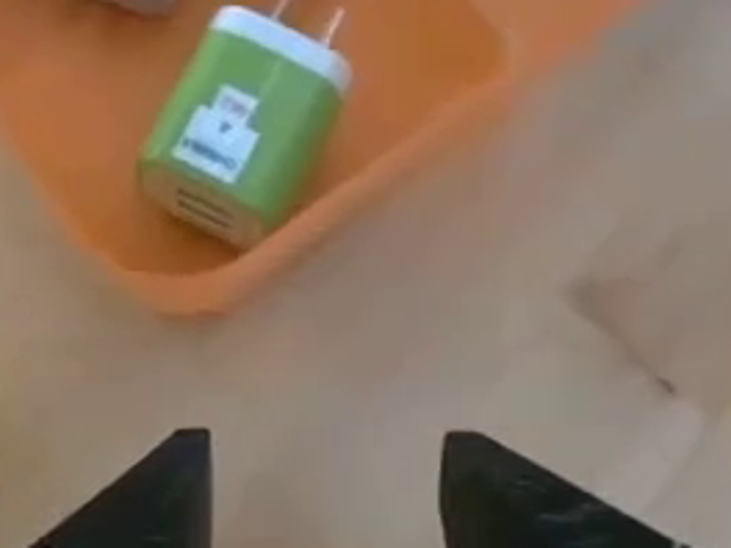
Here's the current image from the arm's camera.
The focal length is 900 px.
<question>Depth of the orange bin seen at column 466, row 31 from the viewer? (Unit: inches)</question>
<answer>about 8.9 in</answer>
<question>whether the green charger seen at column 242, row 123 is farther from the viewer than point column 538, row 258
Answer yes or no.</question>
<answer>no</answer>
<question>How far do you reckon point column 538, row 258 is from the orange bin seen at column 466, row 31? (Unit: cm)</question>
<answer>about 5.9 cm</answer>
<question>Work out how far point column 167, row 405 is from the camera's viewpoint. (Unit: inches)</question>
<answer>about 7.6 in</answer>
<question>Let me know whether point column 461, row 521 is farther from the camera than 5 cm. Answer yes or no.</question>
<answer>yes</answer>
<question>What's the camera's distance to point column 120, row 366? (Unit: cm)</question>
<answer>about 19.3 cm</answer>
